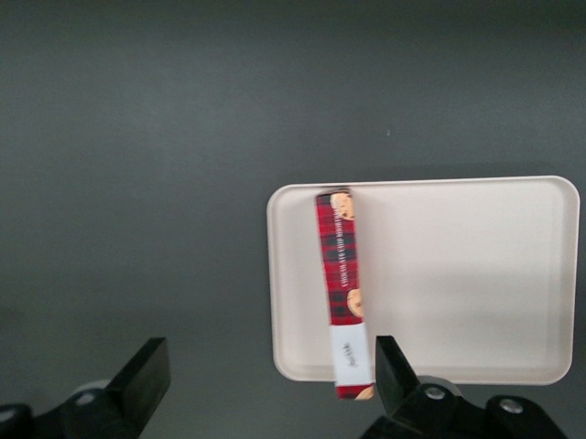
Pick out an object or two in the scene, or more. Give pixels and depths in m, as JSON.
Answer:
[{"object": "red cookie box", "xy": [343, 291], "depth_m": 0.376}, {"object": "tray", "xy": [468, 274], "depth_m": 0.433}]

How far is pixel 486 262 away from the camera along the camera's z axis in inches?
16.89

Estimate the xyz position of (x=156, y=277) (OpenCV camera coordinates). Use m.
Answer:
(-0.186, 0.071, 0.473)

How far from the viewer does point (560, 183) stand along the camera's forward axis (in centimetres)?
41.1

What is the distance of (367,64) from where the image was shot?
1.377 ft

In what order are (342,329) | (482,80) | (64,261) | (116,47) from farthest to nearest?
(64,261) > (116,47) > (482,80) > (342,329)

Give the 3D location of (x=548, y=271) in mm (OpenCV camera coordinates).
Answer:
(302, 56, 422)

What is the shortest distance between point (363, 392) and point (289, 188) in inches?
9.85

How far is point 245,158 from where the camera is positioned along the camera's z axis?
44.5 centimetres

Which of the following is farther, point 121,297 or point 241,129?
point 121,297

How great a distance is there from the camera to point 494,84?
1.340 ft

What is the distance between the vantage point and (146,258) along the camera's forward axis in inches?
18.56

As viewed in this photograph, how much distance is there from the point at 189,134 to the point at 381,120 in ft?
0.784

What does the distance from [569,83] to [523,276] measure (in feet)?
0.745

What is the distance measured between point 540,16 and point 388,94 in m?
0.183

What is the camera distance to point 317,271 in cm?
45.1

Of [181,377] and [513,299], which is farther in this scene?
[181,377]

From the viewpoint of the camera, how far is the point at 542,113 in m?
0.407
